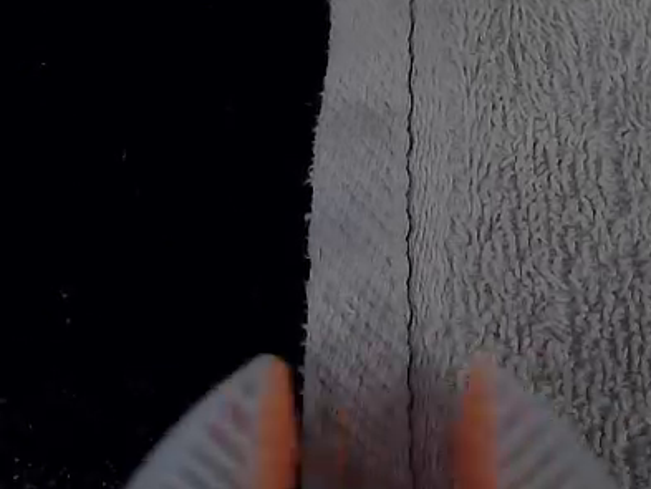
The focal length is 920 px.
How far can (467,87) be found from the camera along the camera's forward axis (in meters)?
0.134

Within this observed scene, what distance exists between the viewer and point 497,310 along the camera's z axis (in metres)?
0.126

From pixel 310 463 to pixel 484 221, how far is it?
1.65 inches

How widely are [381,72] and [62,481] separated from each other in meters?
0.073

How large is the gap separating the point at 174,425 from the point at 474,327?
0.043 m

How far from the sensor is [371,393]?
12.3cm

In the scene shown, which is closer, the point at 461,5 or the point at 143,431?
the point at 143,431

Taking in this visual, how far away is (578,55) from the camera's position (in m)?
0.135

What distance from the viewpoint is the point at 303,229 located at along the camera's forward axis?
122 millimetres

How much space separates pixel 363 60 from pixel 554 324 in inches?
1.82

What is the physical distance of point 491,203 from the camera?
129 mm

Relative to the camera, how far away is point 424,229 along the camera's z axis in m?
0.129

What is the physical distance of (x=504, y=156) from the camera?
0.430 feet

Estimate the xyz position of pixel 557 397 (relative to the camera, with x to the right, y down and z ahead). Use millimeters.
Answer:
(32, 21, 122)

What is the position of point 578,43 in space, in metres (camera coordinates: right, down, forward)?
(0.039, -0.031, 0.135)

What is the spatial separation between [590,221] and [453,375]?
0.030 m

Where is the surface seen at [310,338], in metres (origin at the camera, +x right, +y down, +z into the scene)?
(-0.002, 0.013, 0.121)

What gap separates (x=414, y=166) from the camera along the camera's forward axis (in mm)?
131
